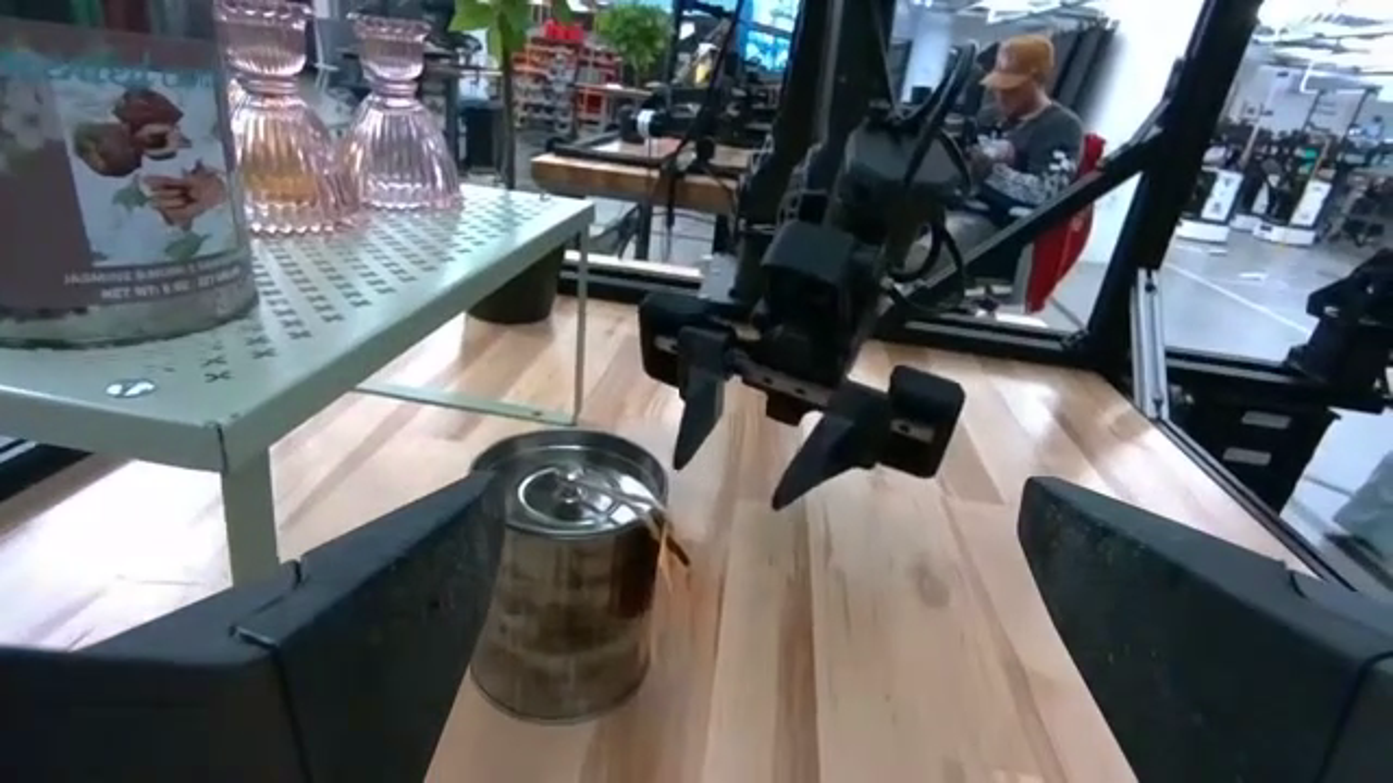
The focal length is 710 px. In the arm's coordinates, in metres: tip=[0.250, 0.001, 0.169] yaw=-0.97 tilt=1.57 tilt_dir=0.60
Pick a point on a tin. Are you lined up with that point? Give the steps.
Tin: pixel (564, 577)
Where the gripper would land if lowered straight down: below the image
Gap right in the image ≈ -0.046 m
Gap up in the image ≈ 0.110 m
Image right, in the arm's axes = (cos(yaw), sin(yaw)) = (cos(-0.97), sin(-0.97)) = (0.565, -0.825)
Image up, in the arm's axes = (-sin(yaw), cos(yaw)) = (0.825, 0.565)
Move = gap right × image right + gap up × image up = -0.046 × (0.565, -0.825) + 0.110 × (0.825, 0.565) = (0.065, 0.100) m
Target = tip + move = (0.250, 0.001) + (0.065, 0.100) = (0.315, 0.101) m
Length of the move = √(0.065² + 0.100²) = 0.119 m
Lined up (within 0.02 m)? 0.119 ≥ 0.02, so no
